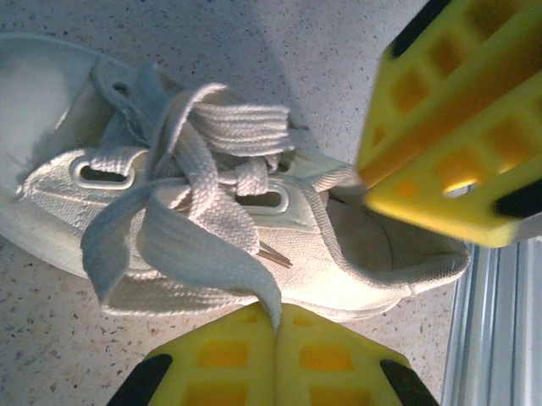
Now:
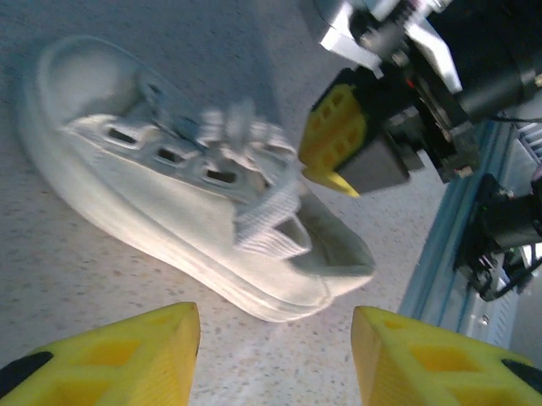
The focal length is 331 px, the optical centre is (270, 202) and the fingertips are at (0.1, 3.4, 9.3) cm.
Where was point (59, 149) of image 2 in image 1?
[27, 218]
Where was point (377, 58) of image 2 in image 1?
out of view
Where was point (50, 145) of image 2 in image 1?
[13, 215]
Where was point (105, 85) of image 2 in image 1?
[53, 106]
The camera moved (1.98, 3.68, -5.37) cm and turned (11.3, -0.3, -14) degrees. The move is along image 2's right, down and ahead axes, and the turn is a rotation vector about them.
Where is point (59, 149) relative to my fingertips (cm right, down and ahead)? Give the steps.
Match in image 1: (27, 218)
Lens distortion: small
With the camera's turn undone = (27, 218) rotated by (-11.3, 0.3, 14) degrees = (22, 224)
Parallax in y = 224 - 149 = 75 px
Pixels from centre = 224 - 202 = 22 px
Depth = (focal length × move down - pixels from centre × move ahead) / parallax = (331 × 3.68 - 22 × (-5.37)) / 75 = (1218.08 - (-118.14)) / 75 = 1336.22 / 75 = 17.8 cm
Right of the camera ≈ -11.5 cm
Down from the camera ≈ -2.9 cm
From the fingertips = (right, down, depth) - fingertips = (-11.5, -2.9, 17.8) - (0.1, 3.4, 9.3) = (-11.6, -6.3, 8.5) cm
Between the fingers? no
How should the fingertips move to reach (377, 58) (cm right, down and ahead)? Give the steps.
Match in image 1: out of view, so can't triangulate
Depth ≈ 15.6 cm
Right of the camera = (x - centre x) × depth / focal length = (377 - 270) × 15.6 / 331 = 5.0 cm
Down from the camera = (y - centre y) × depth / focal length = (58 - 202) × 15.6 / 331 = -6.8 cm
From the fingertips = (right, down, depth) - fingertips = (5.0, -6.8, 15.6) - (0.1, 3.4, 9.3) = (4.9, -10.2, 6.3) cm
Between the fingers? no
